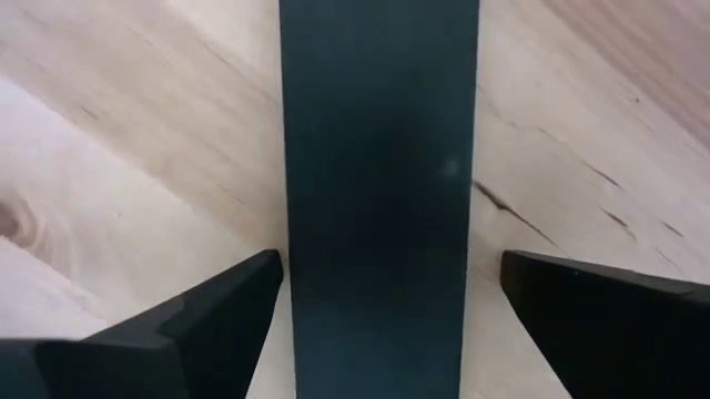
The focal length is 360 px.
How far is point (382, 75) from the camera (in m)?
0.079
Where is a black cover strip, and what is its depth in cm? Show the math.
Position in the image: (378, 54)
Endpoints: (288, 199), (468, 199)
Span in the image = 468 - 288 = 180 px
Actual span ~ 4.2 cm
Depth = focal length * actual span / span in the image = 360 * 4.2 / 180 = 8.4 cm
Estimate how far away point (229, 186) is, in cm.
8.5
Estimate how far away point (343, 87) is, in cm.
7.9
